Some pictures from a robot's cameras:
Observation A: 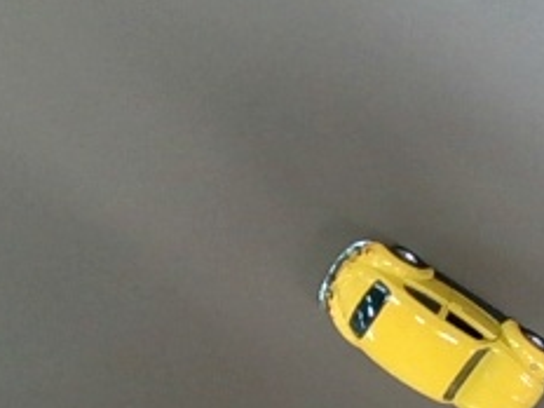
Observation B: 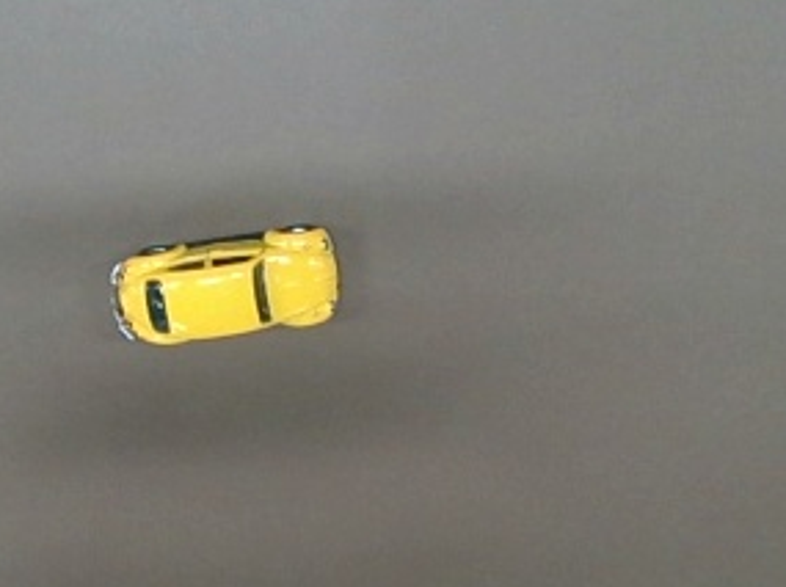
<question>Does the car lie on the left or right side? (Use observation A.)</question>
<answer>right</answer>
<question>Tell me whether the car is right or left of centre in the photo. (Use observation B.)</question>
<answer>left</answer>
